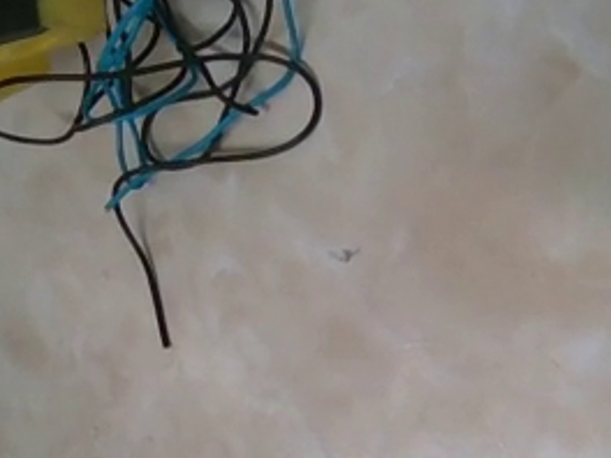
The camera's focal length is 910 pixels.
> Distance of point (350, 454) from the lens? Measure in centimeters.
Around 23.4 cm.
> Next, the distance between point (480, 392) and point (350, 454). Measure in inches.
The distance is about 1.6 in.
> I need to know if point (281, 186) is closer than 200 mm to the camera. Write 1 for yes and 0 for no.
0
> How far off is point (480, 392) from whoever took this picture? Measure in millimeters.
214 mm.
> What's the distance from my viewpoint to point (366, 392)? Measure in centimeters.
Point (366, 392) sits about 23.3 cm away.
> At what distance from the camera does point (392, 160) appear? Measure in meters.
The depth is 0.235 m.
